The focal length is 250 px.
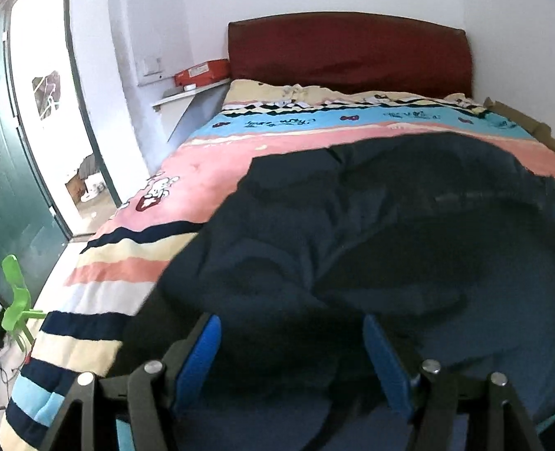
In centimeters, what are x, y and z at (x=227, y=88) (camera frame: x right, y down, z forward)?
(-29.9, -80.9, 131.9)

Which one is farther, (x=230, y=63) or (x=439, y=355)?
(x=230, y=63)

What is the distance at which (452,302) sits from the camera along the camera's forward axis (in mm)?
101

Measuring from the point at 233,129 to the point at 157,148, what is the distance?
47.4cm

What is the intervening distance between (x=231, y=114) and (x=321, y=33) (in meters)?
0.69

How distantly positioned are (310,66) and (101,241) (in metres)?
1.29

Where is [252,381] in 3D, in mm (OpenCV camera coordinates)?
(-13, 76, 107)

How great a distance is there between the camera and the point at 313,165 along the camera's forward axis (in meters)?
0.24

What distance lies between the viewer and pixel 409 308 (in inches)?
4.26

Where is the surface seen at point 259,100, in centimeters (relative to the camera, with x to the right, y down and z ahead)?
(-9.3, -61.6, 114.0)

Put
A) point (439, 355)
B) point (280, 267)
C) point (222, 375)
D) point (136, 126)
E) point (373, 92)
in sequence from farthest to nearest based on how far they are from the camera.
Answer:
point (373, 92) → point (136, 126) → point (280, 267) → point (222, 375) → point (439, 355)

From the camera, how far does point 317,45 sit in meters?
1.10

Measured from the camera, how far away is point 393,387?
65 millimetres

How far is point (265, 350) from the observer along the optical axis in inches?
4.53

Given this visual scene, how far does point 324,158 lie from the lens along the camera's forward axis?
0.797 feet

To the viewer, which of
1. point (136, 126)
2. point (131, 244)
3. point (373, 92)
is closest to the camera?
point (131, 244)

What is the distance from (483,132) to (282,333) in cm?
108.7

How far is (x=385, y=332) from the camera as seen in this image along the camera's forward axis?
86mm

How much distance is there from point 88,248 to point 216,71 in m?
1.18

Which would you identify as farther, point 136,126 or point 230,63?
point 230,63

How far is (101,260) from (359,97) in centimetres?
124.5

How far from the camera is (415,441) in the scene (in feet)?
0.12

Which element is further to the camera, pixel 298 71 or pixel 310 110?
pixel 298 71
